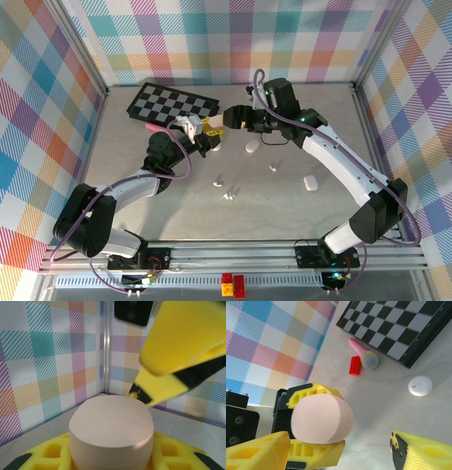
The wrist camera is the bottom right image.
(1) Please report the distance between the lens and the pink case at <322, 419>.
Solution: Approx. 4.3 inches
(2) How far should the hand move laterally to line up with the pink case at <322, 419>?
Solution: Left by 0.5 inches
